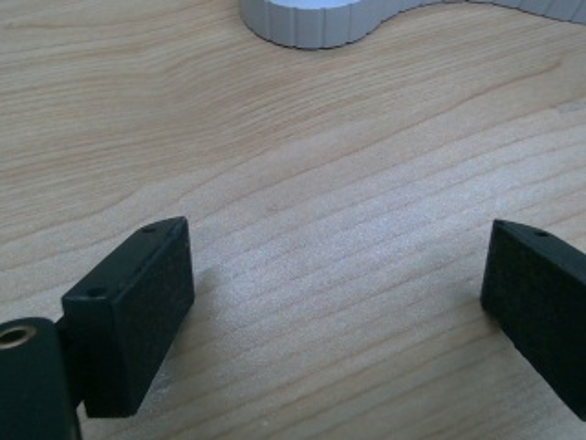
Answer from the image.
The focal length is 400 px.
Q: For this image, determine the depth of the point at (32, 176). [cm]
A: Its depth is about 16 cm.
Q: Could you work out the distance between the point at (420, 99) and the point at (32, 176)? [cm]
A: It comes to 17 cm.
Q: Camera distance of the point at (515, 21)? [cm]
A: That's 21 cm.
